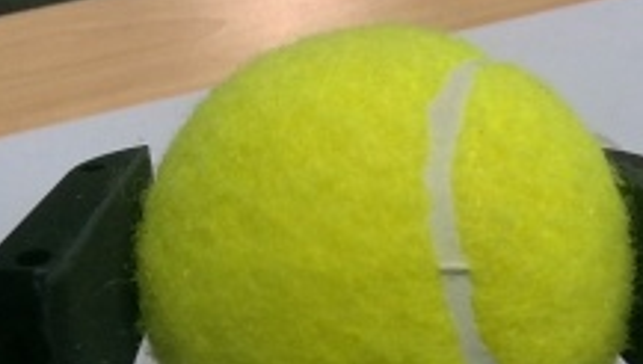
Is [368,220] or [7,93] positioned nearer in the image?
[368,220]

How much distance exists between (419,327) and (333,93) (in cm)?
3.1

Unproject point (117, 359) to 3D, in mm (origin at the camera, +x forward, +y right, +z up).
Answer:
(90, -29, -25)

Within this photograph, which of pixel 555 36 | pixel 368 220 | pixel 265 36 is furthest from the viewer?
pixel 265 36

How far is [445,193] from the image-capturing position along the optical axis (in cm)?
7.5

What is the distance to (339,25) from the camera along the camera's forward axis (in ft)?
1.12

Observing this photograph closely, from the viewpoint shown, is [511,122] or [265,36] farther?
[265,36]

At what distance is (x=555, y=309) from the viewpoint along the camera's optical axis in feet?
0.25

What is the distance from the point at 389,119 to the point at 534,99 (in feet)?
0.07

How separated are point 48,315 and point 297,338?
2.9 cm

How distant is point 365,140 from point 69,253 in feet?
0.13

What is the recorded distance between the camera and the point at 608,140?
0.26m

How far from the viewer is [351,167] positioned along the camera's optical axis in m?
0.08

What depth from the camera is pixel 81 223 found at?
0.09 m

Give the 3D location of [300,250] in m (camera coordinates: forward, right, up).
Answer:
(0.075, -0.002, -0.008)

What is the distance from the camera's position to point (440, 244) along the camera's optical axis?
73 millimetres

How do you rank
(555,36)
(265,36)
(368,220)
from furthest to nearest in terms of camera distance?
(265,36) → (555,36) → (368,220)

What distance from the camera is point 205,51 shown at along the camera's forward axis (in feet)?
1.09

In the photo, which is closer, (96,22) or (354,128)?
(354,128)

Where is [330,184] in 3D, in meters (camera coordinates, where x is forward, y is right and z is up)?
(0.076, 0.001, 0.000)

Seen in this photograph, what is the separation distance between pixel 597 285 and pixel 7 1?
1492mm

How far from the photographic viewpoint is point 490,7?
1.139 feet
